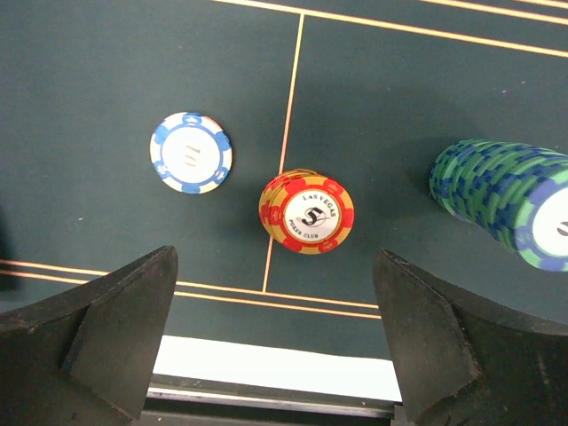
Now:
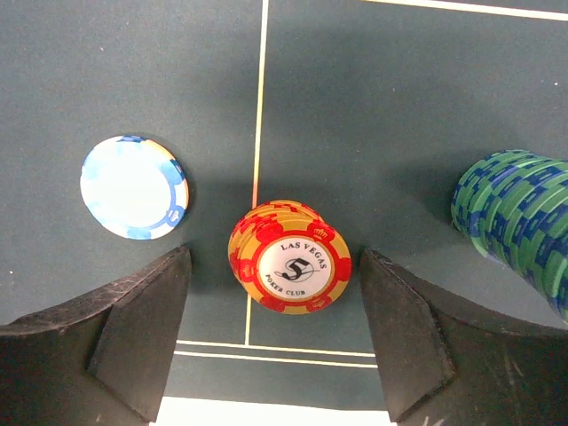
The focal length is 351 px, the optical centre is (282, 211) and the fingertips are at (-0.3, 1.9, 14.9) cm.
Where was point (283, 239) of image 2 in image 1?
[305, 191]
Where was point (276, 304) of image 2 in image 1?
[295, 245]
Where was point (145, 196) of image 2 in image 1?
[200, 158]
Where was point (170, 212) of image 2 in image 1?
[217, 172]
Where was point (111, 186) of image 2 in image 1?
[175, 149]
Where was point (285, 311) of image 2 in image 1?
[301, 251]
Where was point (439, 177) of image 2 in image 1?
[420, 155]
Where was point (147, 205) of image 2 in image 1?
[200, 166]
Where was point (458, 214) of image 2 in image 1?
[434, 185]
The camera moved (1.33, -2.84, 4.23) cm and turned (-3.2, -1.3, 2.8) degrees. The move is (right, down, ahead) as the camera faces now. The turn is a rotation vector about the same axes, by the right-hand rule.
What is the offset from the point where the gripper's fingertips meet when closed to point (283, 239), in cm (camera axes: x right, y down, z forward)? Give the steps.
In image 1: (305, 191)
Lens distortion: small
Corrected for the turn = (305, 191) rotated by (3.2, 1.3, -2.8) degrees = (312, 170)
Shift in y = 170 - 239 = -69 px
Pixels from centre = 170 - 211 = -41 px
Depth = (focal length * move down - pixels from centre * move ahead) / shift = (351 * (-2.84) - (-41) * 4.23) / (-69) = (-996.84 - (-173.43)) / (-69) = -823.41 / (-69) = 11.9 cm
Right of the camera = (x - centre x) * depth / focal length = (283 - 282) * 11.9 / 351 = 0.0 cm
Down from the camera = (y - centre y) * depth / focal length = (239 - 211) * 11.9 / 351 = 0.9 cm
Offset = (right, down, depth) - fingertips = (0.0, 0.9, 11.9) - (-0.3, 1.9, 14.9) = (0.3, -1.0, -3.0) cm
Between the fingers? no
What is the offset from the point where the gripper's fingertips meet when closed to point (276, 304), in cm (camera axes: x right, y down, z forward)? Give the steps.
In image 1: (295, 245)
Lens distortion: small
Corrected for the turn = (295, 245) rotated by (3.2, 1.3, -2.8) degrees = (304, 224)
Shift in y = 224 - 304 = -80 px
Pixels from centre = 224 - 211 = 13 px
Depth = (focal length * move down - pixels from centre * move ahead) / shift = (351 * (-2.84) - 13 * 4.23) / (-80) = (-996.84 - 54.99) / (-80) = -1051.83 / (-80) = 13.1 cm
Right of the camera = (x - centre x) * depth / focal length = (276 - 282) * 13.1 / 351 = -0.2 cm
Down from the camera = (y - centre y) * depth / focal length = (304 - 211) * 13.1 / 351 = 3.5 cm
Offset = (right, down, depth) - fingertips = (-0.2, 3.5, 13.1) - (-0.3, 1.9, 14.9) = (0.1, 1.6, -1.8) cm
Between the fingers? yes
